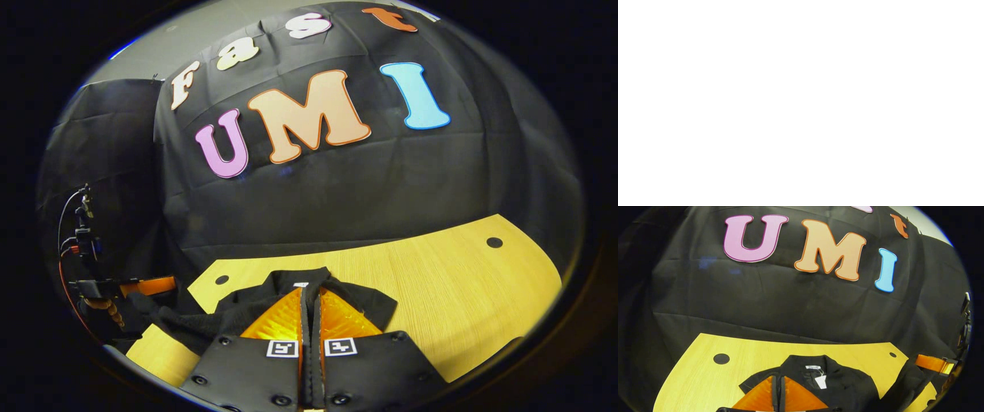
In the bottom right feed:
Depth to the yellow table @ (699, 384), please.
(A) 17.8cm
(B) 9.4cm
A
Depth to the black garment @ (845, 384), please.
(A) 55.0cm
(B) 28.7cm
B
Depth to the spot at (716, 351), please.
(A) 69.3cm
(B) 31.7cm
B
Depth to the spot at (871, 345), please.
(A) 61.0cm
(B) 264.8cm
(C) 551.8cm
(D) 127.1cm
A
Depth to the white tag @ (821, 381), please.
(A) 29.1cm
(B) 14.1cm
A
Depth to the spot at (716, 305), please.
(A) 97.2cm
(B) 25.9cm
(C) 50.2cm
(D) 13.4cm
C
